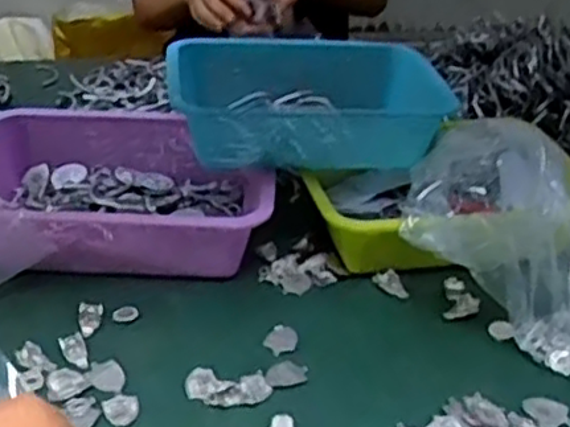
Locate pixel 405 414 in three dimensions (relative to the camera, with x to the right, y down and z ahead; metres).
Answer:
(0.089, 0.149, 0.621)

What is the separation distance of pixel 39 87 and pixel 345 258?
0.551 meters

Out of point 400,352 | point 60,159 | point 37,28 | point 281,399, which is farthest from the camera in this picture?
point 37,28

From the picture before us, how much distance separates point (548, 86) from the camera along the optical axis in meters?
1.025

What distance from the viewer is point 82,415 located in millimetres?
597

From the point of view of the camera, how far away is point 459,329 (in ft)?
2.353

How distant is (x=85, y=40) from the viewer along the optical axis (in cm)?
166.9

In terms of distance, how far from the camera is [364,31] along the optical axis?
7.412 ft

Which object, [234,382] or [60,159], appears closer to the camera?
[234,382]

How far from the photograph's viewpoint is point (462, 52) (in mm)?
1201

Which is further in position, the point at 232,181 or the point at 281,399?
the point at 232,181

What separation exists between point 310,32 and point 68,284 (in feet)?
2.337

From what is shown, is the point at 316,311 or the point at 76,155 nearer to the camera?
the point at 316,311

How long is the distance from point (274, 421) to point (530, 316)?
9.68 inches

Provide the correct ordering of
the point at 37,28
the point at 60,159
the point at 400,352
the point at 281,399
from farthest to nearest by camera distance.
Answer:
the point at 37,28 → the point at 60,159 → the point at 400,352 → the point at 281,399

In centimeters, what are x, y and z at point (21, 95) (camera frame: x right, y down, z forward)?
(-35.0, -15.7, 109.1)

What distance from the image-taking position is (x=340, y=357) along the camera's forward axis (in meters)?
0.677

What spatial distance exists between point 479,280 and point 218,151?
26.3cm

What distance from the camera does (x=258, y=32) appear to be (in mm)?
1135

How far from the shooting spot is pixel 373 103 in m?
0.912

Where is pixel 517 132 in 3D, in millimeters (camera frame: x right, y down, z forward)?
(188, -65, 680)

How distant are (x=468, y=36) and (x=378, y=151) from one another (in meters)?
0.504

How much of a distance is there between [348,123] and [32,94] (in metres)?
0.484
